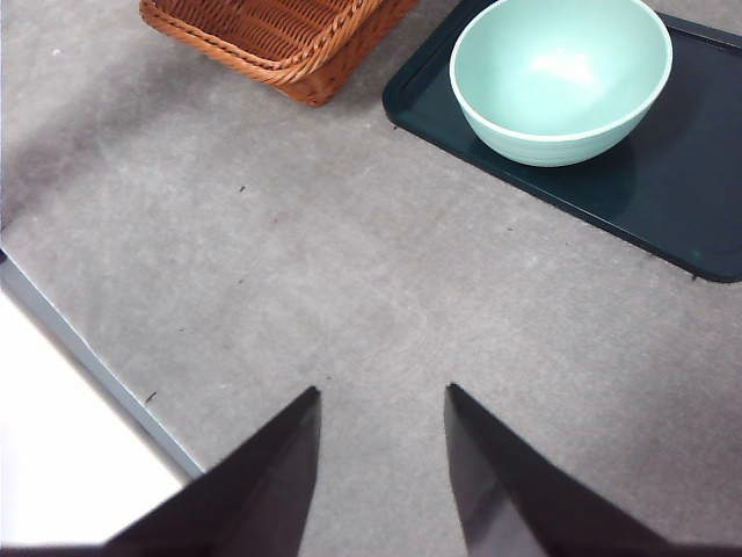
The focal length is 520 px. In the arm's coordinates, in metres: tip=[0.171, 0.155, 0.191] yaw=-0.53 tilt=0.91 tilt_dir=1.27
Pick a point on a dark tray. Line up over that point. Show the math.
Dark tray: pixel (683, 196)
Going straight down, the gripper lands at: (471, 493)
Gap right in the picture ≈ 0.136 m
Gap up in the picture ≈ 0.157 m
Picture right, in the arm's axes = (cos(yaw), sin(yaw)) = (cos(-0.53), sin(-0.53)) = (0.863, -0.506)
Picture up, in the arm's axes = (-sin(yaw), cos(yaw)) = (0.506, 0.863)
Move = gap right · picture right + gap up · picture up = 0.136 · (0.863, -0.506) + 0.157 · (0.506, 0.863) = (0.197, 0.067) m
Goal = tip + move = (0.171, 0.155) + (0.197, 0.067) = (0.368, 0.222) m
Length of the move = √(0.197² + 0.067²) = 0.208 m
Lined up to begin with (within 0.02 m)? 0.208 ≥ 0.02, so no
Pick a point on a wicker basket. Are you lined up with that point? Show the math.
Wicker basket: pixel (277, 34)
Going straight down, the gripper lands at: (471, 493)
Gap right in the picture ≈ -0.131 m
Gap up in the picture ≈ 0.359 m
Picture right, in the arm's axes = (cos(yaw), sin(yaw)) = (cos(-0.53), sin(-0.53)) = (0.863, -0.506)
Picture up, in the arm's axes = (-sin(yaw), cos(yaw)) = (0.506, 0.863)
Move = gap right · picture right + gap up · picture up = -0.131 · (0.863, -0.506) + 0.359 · (0.506, 0.863) = (0.069, 0.376) m
Goal = tip + move = (0.171, 0.155) + (0.069, 0.376) = (0.240, 0.531) m
Length of the move = √(0.069² + 0.376²) = 0.382 m
Lined up (within 0.02 m)? 0.382 ≥ 0.02, so no
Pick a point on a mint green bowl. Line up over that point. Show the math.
Mint green bowl: pixel (561, 77)
Going straight down, the gripper lands at: (471, 493)
Gap right in the picture ≈ 0.083 m
Gap up in the picture ≈ 0.258 m
Picture right, in the arm's axes = (cos(yaw), sin(yaw)) = (cos(-0.53), sin(-0.53)) = (0.863, -0.506)
Picture up, in the arm's axes = (-sin(yaw), cos(yaw)) = (0.506, 0.863)
Move = gap right · picture right + gap up · picture up = 0.083 · (0.863, -0.506) + 0.258 · (0.506, 0.863) = (0.202, 0.181) m
Goal = tip + move = (0.171, 0.155) + (0.202, 0.181) = (0.373, 0.336) m
Length of the move = √(0.202² + 0.181²) = 0.271 m
Lined up to begin with (within 0.02 m)? 0.271 ≥ 0.02, so no
